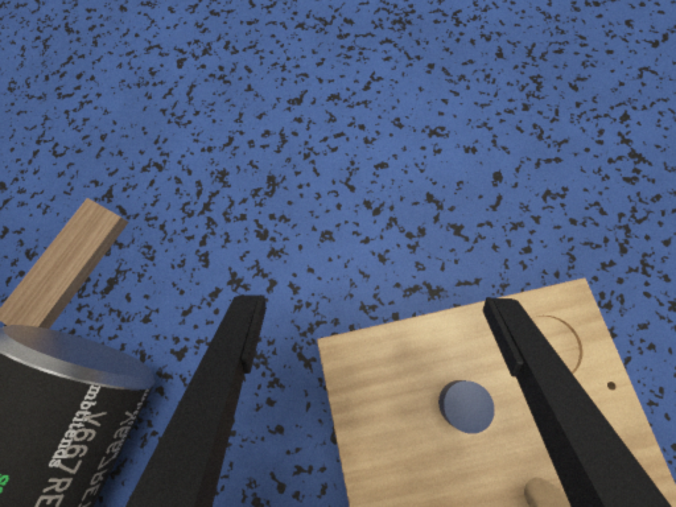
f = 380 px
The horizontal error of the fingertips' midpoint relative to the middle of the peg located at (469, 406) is 55 mm.
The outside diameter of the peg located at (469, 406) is 22 mm.
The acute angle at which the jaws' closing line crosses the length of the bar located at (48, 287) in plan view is 61°.
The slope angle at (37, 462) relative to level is 45°.
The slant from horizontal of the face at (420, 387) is 0°.
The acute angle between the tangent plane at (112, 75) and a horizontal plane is 0°.
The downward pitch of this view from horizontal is 72°.
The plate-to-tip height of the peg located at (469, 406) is 14 mm.
